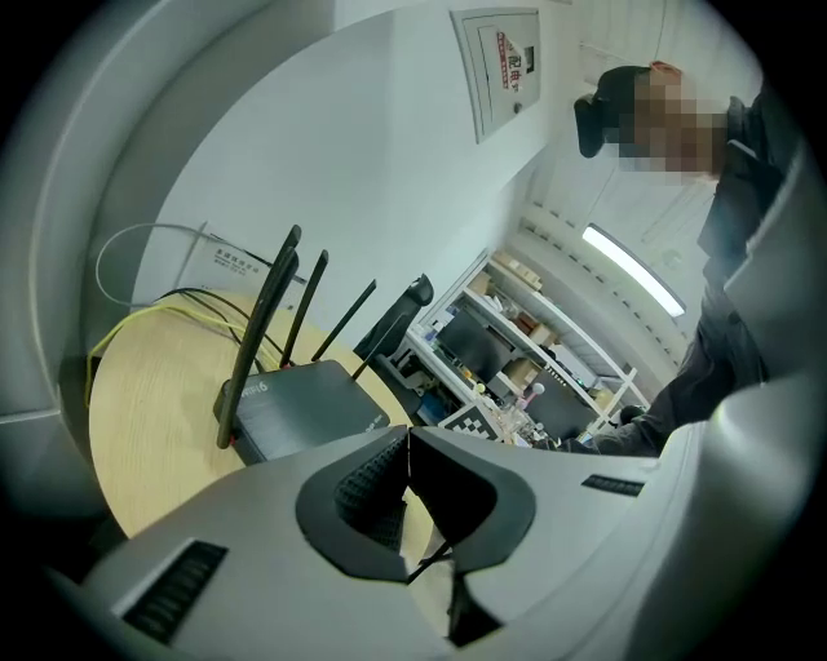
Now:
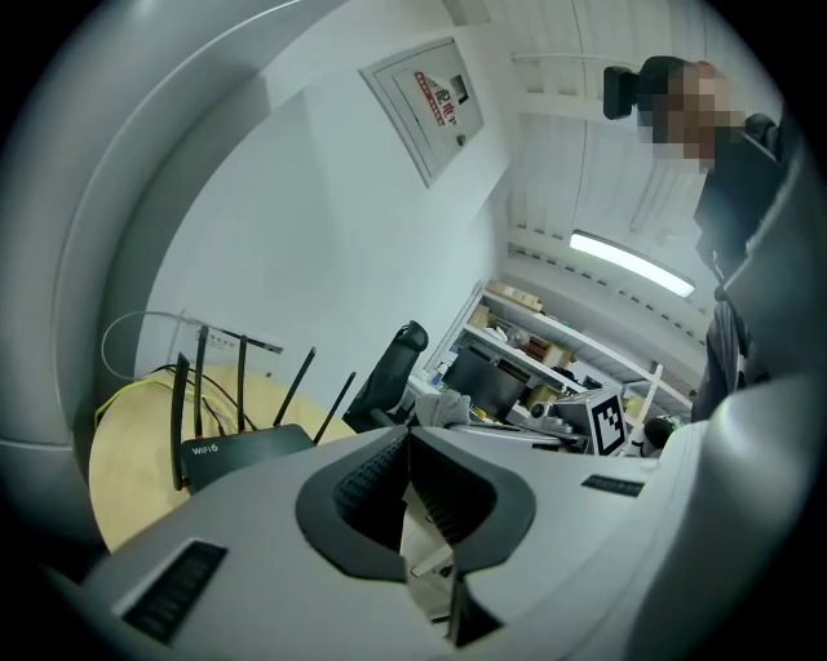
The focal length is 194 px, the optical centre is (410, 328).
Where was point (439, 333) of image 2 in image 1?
[441, 291]
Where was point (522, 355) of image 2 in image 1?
[513, 327]
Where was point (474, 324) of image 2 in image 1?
[474, 289]
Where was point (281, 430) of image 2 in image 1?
[321, 366]
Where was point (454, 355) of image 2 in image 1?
[449, 316]
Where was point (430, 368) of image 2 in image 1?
[425, 324]
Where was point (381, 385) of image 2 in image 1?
[384, 333]
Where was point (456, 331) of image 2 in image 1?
[455, 292]
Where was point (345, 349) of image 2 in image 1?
hidden
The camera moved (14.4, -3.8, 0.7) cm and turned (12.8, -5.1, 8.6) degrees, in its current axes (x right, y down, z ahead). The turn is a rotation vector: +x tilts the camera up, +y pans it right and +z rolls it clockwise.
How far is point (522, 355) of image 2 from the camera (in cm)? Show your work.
Same point in image 1: (513, 327)
Lens distortion: too large to triangulate
Depth by eye ≈ 160.6 cm
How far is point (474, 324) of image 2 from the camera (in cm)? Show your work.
Same point in image 1: (474, 289)
Lens distortion: small
Corrected for the turn = (474, 289) rotated by (-12.8, 5.1, -8.6) degrees = (488, 322)
Disparity in x = 488 - 474 = 14 px
Pixels from centre = 488 - 410 = 78 px
Depth = (focal length * move right - pixels from centre * move ahead) / disparity = (194 * 14.4 - 78 * 0.7) / 14 = (2793.6 - 54.6) / 14 = 2739 / 14 = 195.6 cm
